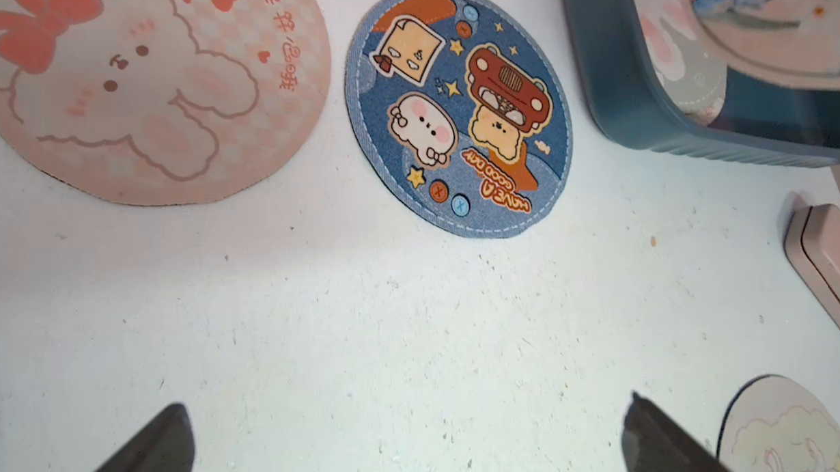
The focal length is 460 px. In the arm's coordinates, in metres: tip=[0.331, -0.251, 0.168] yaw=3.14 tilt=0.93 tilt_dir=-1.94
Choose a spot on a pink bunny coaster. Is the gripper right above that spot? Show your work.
Pink bunny coaster: at (143, 33)
Going straight down, the gripper lands at: (265, 393)
Error right in the picture ≈ -0.083 m
Error up in the picture ≈ 0.170 m
Picture right, in the arm's axes = (cos(yaw), sin(yaw)) = (cos(3.14), sin(3.14)) = (-1.000, 0.002)
Picture up, in the arm's axes = (-sin(yaw), cos(yaw)) = (-0.002, -1.000)
Move = error right · picture right + error up · picture up = -0.083 · (-1.000, 0.002) + 0.170 · (-0.002, -1.000) = (0.083, -0.170) m
New position = tip + move = (0.331, -0.251) + (0.083, -0.170) = (0.414, -0.421) m
Length of the move = √(0.083² + (-0.170)²) = 0.189 m
Lined up (within 0.02 m)? 0.189 ≥ 0.02, so no
